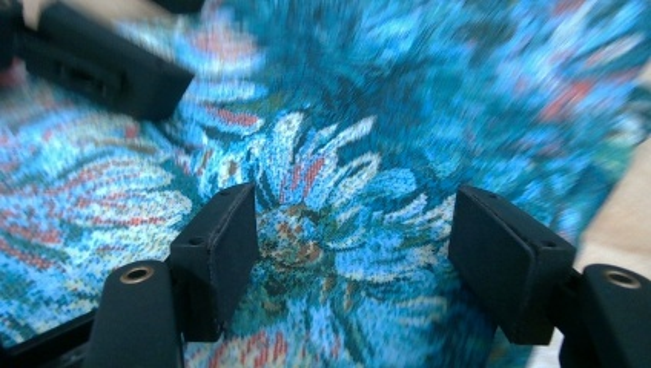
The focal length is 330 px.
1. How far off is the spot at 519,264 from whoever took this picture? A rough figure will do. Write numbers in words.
sixty-five millimetres
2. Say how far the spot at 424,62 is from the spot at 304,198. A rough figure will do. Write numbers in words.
seventy-eight millimetres
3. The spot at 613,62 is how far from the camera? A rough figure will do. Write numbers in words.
one hundred twenty-six millimetres
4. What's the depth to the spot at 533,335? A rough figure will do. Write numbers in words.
sixty-six millimetres
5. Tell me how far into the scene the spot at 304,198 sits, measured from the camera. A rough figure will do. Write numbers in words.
one hundred ten millimetres
